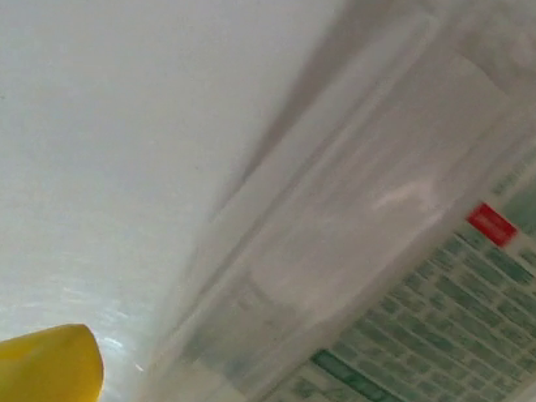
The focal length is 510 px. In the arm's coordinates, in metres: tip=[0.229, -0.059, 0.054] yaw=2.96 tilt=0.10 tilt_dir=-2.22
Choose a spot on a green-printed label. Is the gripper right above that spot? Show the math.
Green-printed label: pixel (449, 279)
Spot straight below the gripper: (353, 350)
Gap right in the image ~ 0.013 m
Gap up in the image ~ 0.023 m
Image right, in the arm's axes = (cos(yaw), sin(yaw)) = (cos(2.96), sin(2.96)) = (-0.984, 0.181)
Image up, in the arm's axes = (-sin(yaw), cos(yaw)) = (-0.181, -0.984)
Move = gap right * image right + gap up * image up = 0.013 * (-0.984, 0.181) + 0.023 * (-0.181, -0.984) = (-0.017, -0.020) m
New position = tip + move = (0.229, -0.059) + (-0.017, -0.020) = (0.212, -0.079) m
Length of the move = sqrt((-0.017)**2 + (-0.020)**2) = 0.026 m
Lined up (within 0.02 m)? 0.026 >= 0.02, so no
